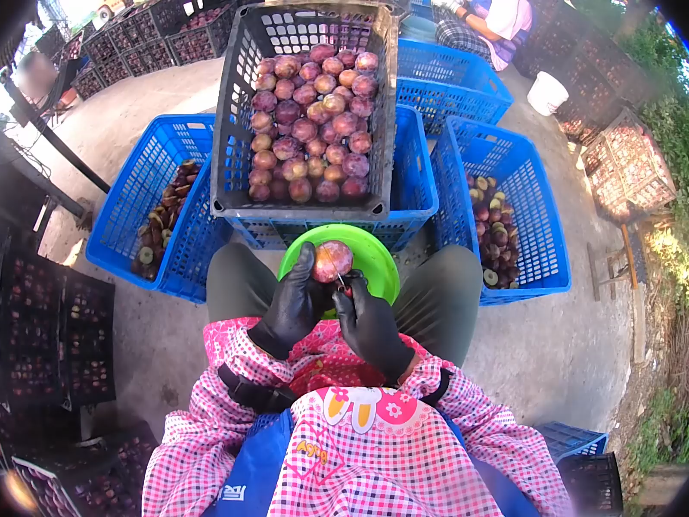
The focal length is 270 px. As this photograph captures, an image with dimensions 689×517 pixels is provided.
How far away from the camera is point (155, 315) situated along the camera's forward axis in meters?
0.768

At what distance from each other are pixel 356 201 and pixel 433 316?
1.073 ft

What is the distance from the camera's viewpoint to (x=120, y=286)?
78.0 cm

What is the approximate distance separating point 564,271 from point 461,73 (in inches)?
39.68

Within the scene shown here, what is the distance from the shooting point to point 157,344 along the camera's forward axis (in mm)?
738

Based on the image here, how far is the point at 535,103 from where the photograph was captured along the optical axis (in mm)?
1107

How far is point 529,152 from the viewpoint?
2.264ft

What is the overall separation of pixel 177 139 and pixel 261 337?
2.858 feet

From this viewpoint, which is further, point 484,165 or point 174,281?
point 484,165

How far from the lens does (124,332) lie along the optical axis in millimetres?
726

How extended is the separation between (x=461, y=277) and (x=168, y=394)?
965mm

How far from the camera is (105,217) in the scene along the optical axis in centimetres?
57.9

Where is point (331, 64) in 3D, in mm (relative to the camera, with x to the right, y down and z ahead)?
(-30, -484, 527)

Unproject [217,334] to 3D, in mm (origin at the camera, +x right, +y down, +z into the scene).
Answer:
(-235, 139, 435)

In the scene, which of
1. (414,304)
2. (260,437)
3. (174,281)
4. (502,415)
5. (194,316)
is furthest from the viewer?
(194,316)

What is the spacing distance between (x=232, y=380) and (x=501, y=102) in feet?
3.938

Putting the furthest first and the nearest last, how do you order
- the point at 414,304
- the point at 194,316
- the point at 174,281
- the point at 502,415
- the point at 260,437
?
the point at 194,316, the point at 174,281, the point at 414,304, the point at 502,415, the point at 260,437

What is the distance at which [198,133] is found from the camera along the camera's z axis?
791mm

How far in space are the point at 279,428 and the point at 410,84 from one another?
0.969 meters

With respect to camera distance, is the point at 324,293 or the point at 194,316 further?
the point at 194,316

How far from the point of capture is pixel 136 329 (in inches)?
28.91

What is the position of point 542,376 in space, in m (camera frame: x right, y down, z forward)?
(0.793, 0.463, 0.756)

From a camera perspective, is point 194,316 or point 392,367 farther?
point 194,316
